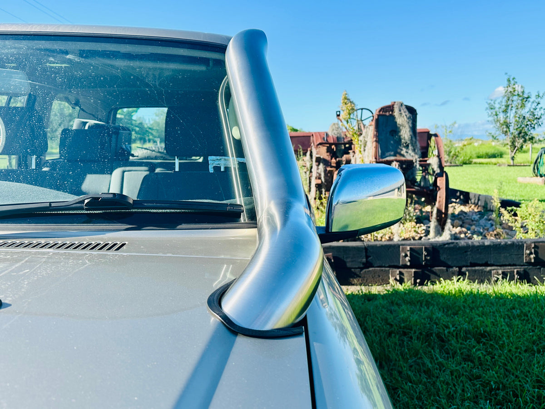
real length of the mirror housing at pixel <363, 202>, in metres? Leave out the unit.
0.27

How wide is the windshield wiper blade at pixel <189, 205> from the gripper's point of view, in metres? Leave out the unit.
0.03

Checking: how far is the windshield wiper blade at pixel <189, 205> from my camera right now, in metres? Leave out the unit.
1.68

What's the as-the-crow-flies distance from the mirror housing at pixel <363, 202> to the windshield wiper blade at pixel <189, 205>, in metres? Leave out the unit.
0.46

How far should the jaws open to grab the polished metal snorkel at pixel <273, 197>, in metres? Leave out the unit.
0.11

